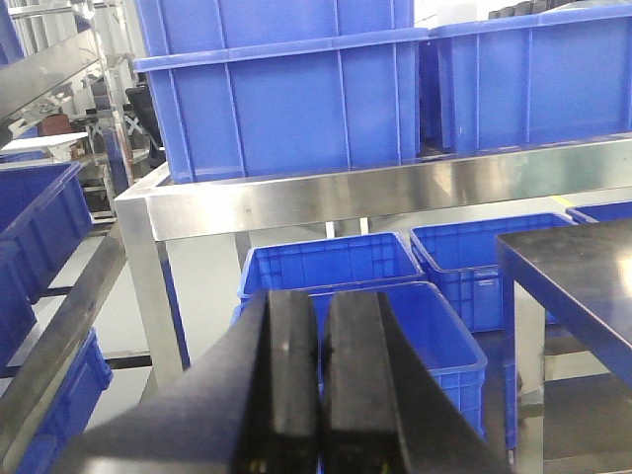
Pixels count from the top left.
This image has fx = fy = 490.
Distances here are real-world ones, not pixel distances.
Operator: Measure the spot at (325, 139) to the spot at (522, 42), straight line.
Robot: 272 millimetres
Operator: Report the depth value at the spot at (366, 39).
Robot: 573 millimetres
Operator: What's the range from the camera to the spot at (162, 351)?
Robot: 630 millimetres
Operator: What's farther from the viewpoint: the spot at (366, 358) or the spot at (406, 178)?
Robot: the spot at (406, 178)
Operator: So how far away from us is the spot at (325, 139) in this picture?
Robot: 621 millimetres
